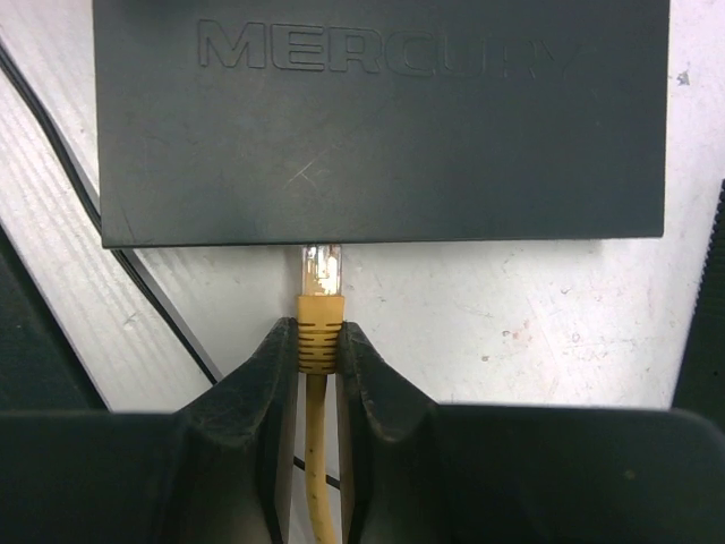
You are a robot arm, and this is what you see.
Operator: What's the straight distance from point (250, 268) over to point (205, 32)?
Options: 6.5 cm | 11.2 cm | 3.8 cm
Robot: 6.5 cm
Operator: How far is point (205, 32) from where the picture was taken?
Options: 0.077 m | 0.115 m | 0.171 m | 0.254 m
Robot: 0.115 m
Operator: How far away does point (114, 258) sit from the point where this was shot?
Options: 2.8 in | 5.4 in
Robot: 5.4 in
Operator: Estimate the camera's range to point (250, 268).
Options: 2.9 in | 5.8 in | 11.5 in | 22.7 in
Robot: 5.8 in
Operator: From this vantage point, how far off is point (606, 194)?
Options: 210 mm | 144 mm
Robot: 144 mm
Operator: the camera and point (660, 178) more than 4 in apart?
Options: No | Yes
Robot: Yes
